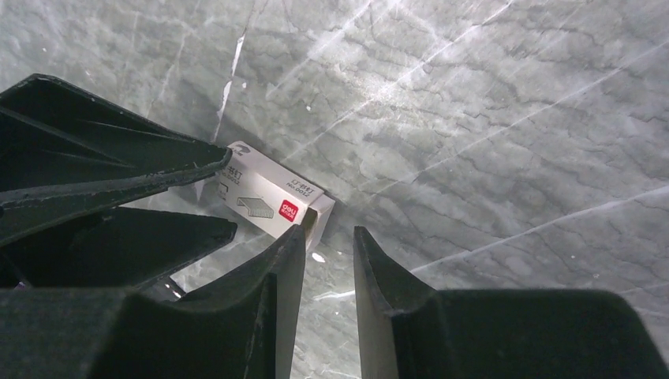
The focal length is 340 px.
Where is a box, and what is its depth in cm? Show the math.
Position in the image: (272, 199)
Edge pixels: (254, 225), (288, 170)
Span in the image = sqrt((288 - 254)**2 + (225 - 170)**2) = 65 px
Real span ~ 3.3 cm
Distance from the camera = focal length * real span / span in the image = 340 * 3.3 / 65 = 17.3 cm
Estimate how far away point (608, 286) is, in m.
0.124
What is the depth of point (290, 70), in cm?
14.9
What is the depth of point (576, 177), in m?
0.114
